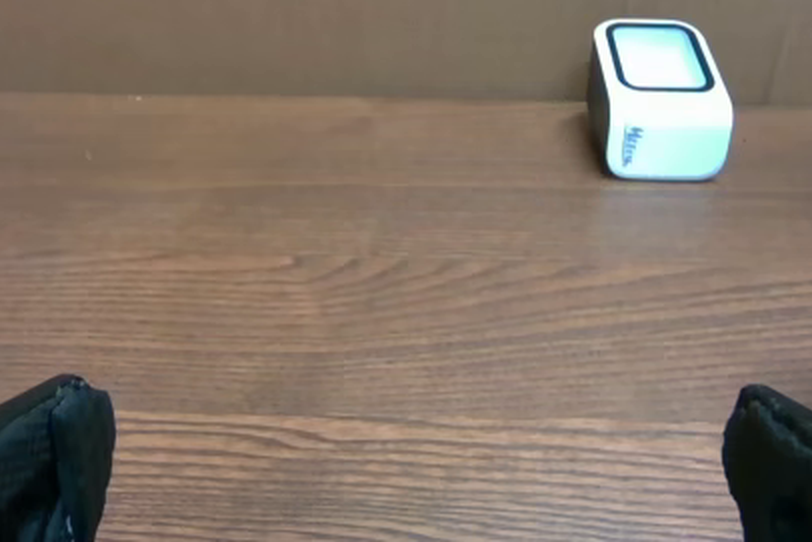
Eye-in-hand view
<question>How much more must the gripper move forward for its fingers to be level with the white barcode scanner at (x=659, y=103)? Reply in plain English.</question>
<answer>Ignoring sideways offset, the white barcode scanner at (x=659, y=103) is ahead of the fingertips along the gripper's axis by 0.379 m.</answer>
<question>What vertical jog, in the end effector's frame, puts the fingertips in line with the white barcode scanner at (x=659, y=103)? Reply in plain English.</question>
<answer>The TCP, moving up or down in the end effector's frame to center on the white barcode scanner at (x=659, y=103), needs to go 0.083 m down.</answer>
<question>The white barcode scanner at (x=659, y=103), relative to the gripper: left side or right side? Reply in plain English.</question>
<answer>Relative to my fingers, the white barcode scanner at (x=659, y=103) is on my right.</answer>
